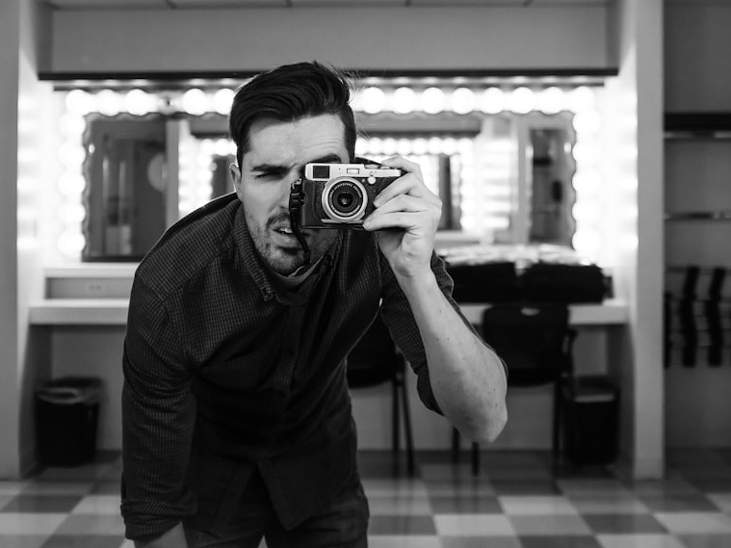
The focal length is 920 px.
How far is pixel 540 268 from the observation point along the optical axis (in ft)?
13.3

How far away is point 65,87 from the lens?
431cm

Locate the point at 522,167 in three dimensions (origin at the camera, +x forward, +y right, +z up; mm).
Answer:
(4580, 779, 530)

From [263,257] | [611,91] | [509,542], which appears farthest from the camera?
[611,91]

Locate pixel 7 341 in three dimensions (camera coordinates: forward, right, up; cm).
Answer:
(398, -154, -29)

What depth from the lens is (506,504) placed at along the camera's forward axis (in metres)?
3.59

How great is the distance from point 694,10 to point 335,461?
3.73 metres

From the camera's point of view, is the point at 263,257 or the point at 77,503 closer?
the point at 263,257

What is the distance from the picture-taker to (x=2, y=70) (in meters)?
3.93

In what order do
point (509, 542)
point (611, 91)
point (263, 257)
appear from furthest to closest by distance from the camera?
point (611, 91), point (509, 542), point (263, 257)

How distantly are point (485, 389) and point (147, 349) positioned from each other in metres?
0.47

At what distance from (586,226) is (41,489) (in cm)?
275

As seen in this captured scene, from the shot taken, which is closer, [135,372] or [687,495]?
[135,372]

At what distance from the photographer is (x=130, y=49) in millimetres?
4437

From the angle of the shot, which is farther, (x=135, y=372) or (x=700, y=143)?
(x=700, y=143)

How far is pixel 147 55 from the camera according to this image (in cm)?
444

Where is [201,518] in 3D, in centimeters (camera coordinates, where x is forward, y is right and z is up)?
(151, -27, -40)

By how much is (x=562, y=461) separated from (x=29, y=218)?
2.64 m

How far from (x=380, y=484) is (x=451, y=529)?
2.06ft

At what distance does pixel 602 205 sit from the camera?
4.47 metres

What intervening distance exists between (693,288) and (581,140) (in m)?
0.89

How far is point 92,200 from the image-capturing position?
459 centimetres

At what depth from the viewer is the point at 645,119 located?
12.9 ft
